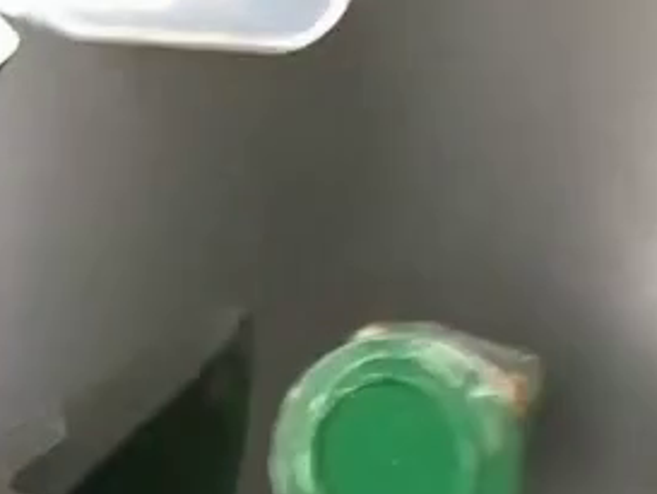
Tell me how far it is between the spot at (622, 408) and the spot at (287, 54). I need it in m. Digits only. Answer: 0.161
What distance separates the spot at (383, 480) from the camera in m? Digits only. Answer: 0.140
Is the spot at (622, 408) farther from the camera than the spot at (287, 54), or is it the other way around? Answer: spot at (287, 54)
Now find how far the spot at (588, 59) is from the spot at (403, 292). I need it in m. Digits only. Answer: 0.096
